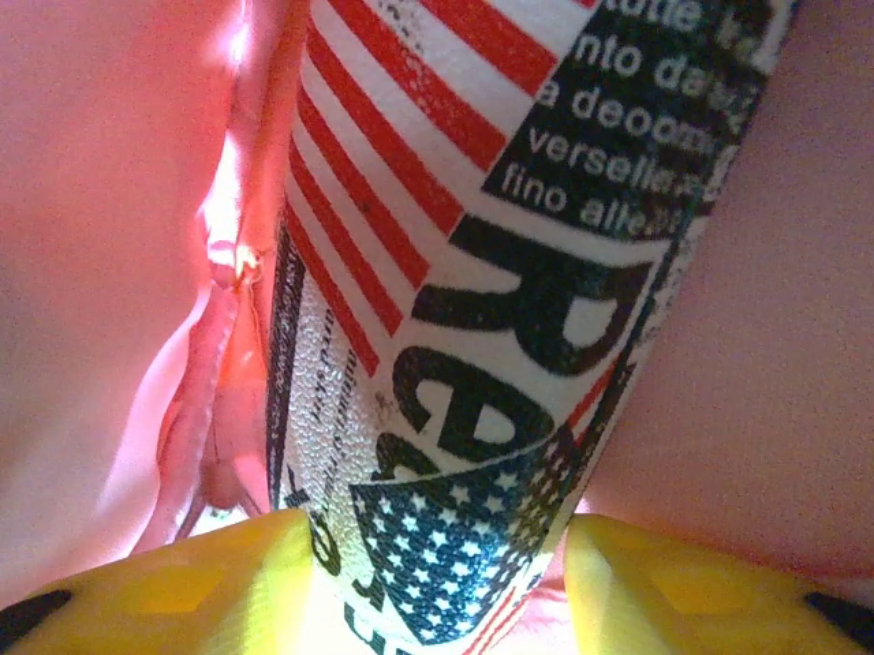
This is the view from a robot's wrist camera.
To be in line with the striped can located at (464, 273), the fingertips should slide 0.3 cm to the right.
